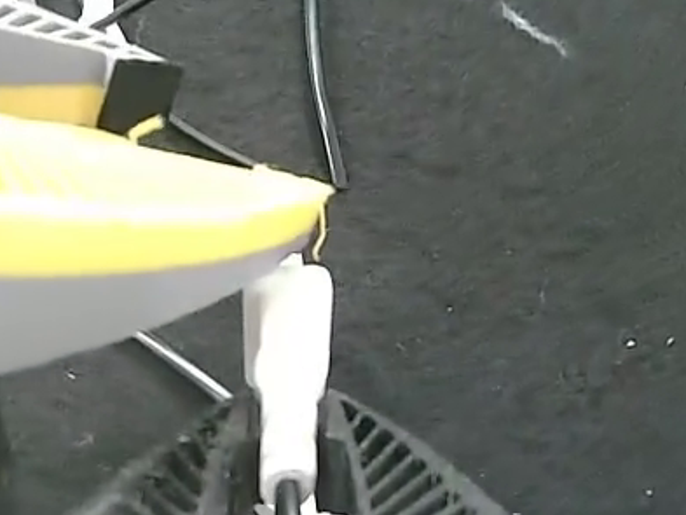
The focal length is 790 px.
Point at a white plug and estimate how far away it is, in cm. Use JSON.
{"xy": [290, 304], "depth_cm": 12.8}
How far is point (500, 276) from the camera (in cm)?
23.8
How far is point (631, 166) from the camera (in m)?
0.27
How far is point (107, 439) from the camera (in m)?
0.20
